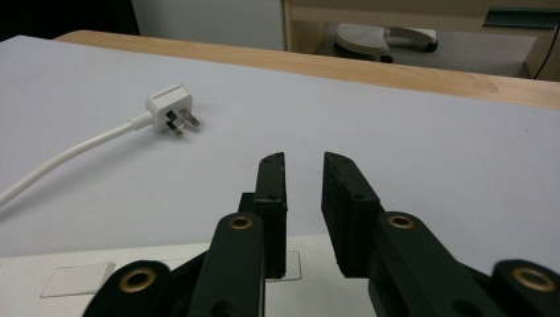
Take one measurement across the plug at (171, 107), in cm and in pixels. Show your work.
Real size: about 4.2 cm
Opposite edges: (163, 88), (183, 135)
Size in the image = sqrt((183 - 163)^2 + (135 - 88)^2) = 51 px
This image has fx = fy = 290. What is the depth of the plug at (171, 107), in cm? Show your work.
Distance from the camera = focal length * real size / size in the image = 290 * 4.2 / 51 = 23.9 cm
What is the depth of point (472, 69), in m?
1.50
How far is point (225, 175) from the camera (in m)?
0.21
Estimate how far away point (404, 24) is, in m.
1.16
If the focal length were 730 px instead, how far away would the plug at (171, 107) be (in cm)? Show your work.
Distance from the camera = focal length * real size / size in the image = 730 * 4.2 / 51 = 60.1 cm
